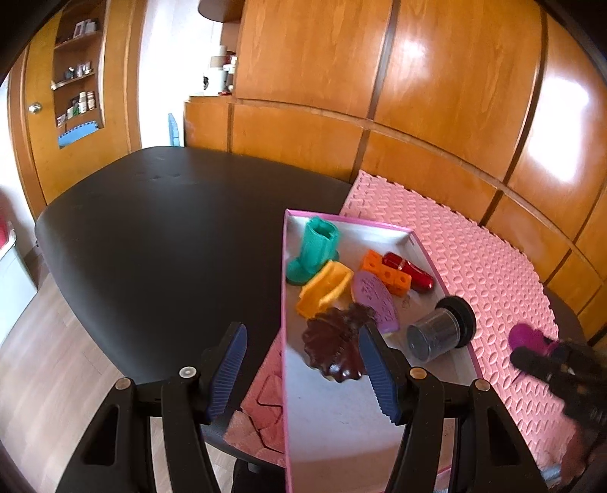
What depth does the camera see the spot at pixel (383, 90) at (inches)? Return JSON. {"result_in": 15}
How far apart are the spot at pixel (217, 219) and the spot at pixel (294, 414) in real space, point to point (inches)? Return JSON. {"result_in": 12}
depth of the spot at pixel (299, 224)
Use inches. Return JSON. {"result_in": 12}
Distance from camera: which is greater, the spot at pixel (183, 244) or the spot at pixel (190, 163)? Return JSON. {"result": "spot at pixel (190, 163)"}
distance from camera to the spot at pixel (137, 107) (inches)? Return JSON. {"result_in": 42}
